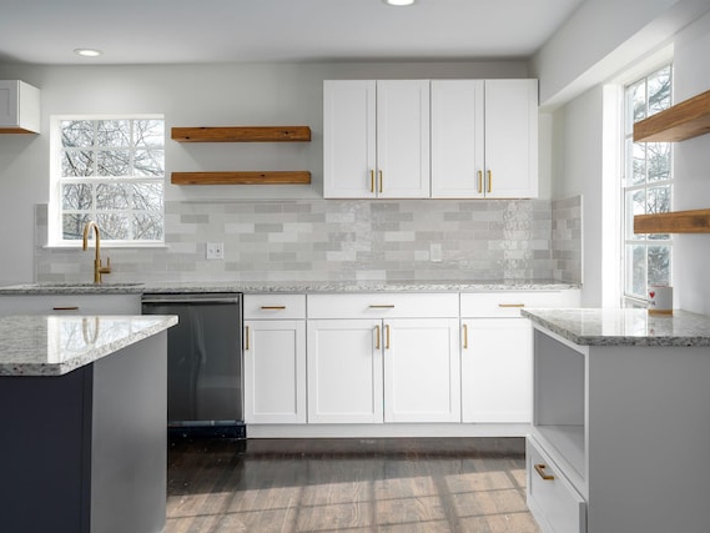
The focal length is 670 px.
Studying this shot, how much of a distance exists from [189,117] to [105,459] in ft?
9.87

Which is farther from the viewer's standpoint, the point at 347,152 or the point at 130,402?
the point at 347,152

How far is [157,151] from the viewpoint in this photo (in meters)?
4.60

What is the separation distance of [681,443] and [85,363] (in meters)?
1.68

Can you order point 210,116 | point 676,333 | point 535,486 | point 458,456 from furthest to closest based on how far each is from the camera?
point 210,116
point 458,456
point 535,486
point 676,333

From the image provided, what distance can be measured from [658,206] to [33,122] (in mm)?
3796

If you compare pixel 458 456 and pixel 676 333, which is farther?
pixel 458 456

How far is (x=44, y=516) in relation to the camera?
5.94 feet

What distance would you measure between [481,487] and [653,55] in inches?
84.2

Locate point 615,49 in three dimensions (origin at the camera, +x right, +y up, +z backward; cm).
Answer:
(115, 96, -298)

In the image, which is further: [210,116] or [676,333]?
[210,116]

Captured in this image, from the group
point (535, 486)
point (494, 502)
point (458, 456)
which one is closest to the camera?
point (535, 486)

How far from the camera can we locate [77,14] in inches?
138

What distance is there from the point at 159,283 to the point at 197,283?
0.27 m

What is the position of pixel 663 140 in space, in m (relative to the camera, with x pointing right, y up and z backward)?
(1.24, 0.51, -2.71)

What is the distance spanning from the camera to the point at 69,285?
14.3ft

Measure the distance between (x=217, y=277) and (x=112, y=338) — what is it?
8.44 ft

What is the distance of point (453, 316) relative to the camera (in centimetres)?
390

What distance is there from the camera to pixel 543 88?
4091mm

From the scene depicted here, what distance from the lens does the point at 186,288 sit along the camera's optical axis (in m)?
3.87

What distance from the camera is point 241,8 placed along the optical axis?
343cm

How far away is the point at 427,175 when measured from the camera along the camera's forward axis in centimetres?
413

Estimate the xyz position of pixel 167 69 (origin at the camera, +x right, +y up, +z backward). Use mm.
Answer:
(-1243, 1310, -4472)
